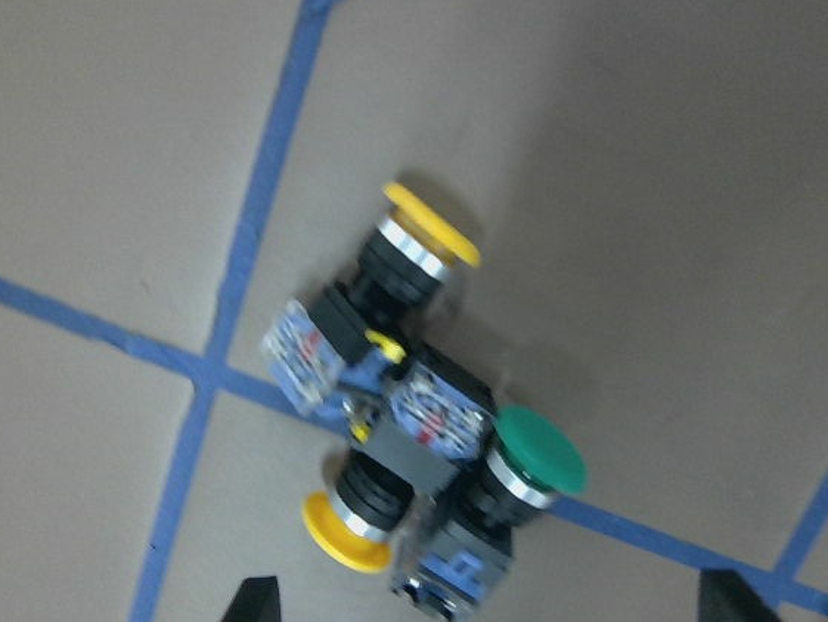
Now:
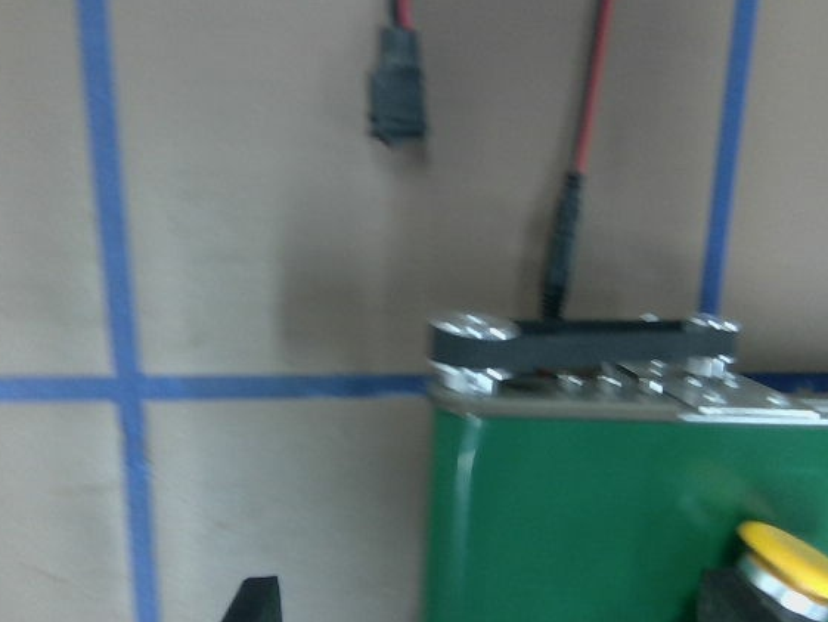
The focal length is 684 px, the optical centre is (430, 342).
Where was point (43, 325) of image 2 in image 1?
[737, 512]
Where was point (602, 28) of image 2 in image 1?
out of view
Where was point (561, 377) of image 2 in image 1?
out of view
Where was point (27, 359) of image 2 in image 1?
[707, 533]
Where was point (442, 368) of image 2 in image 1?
out of view
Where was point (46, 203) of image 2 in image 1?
[803, 420]
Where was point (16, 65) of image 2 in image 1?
out of view
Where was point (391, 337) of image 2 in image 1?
out of view
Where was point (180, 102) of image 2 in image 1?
out of view
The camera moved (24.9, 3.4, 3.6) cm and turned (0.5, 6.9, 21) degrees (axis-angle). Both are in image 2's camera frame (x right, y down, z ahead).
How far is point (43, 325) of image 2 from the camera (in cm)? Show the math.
Same point in image 1: (737, 512)
Lens distortion: small
Corrected for the turn = (737, 512) rotated by (-0.5, -6.9, -21) degrees = (683, 409)
Parallax in x = 683 - 43 = 640 px
Pixels from centre = 683 - 430 = 253 px
Depth = (focal length * move right - pixels from centre * move ahead) / parallax = (684 * 24.9 - 253 * 3.6) / 640 = (17031.6 - 910.8) / 640 = 16120.8 / 640 = 25.2 cm
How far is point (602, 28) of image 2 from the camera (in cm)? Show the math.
Same point in image 1: out of view, so can't triangulate
Estimated depth ~ 25.9 cm
